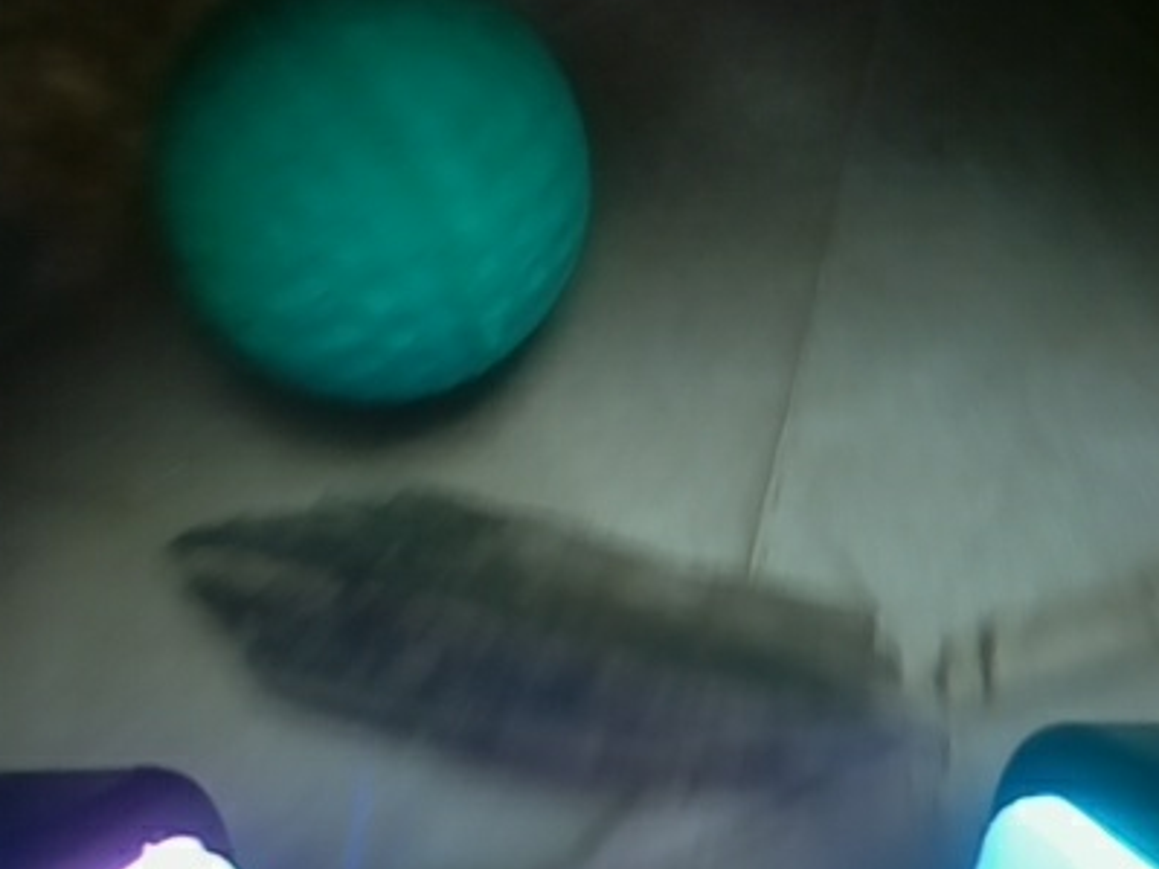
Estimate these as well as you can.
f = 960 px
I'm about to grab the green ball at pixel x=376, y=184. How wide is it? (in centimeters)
3.7 centimeters or so.
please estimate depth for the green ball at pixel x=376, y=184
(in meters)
Looks like 0.075 meters.
